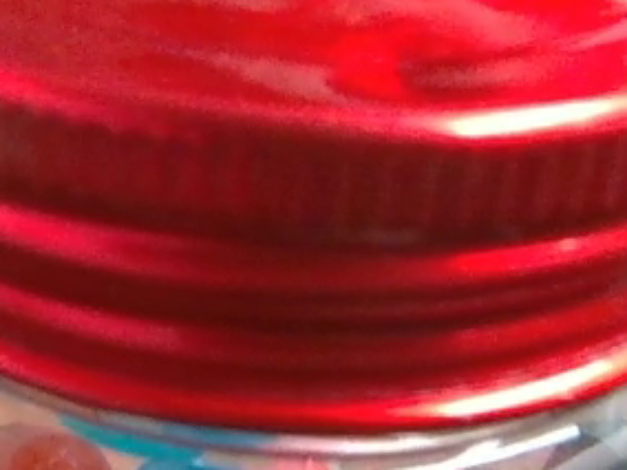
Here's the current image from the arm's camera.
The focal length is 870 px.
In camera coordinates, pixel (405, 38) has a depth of 4.5 cm.
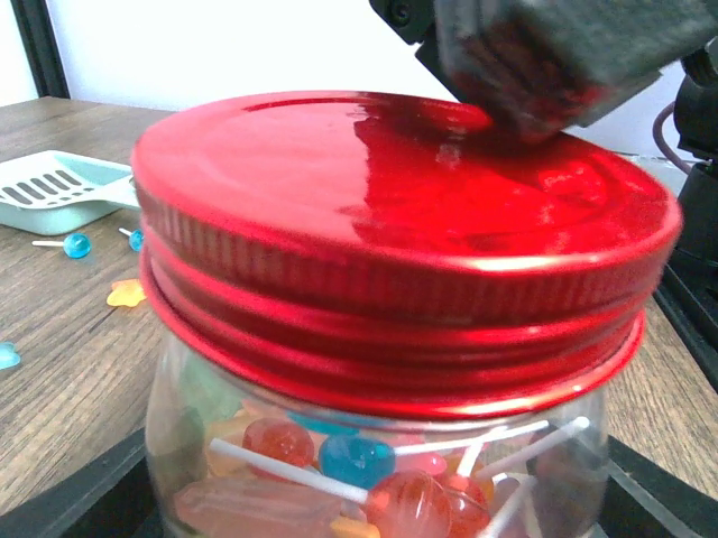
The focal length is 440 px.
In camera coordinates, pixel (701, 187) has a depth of 28.0 cm.
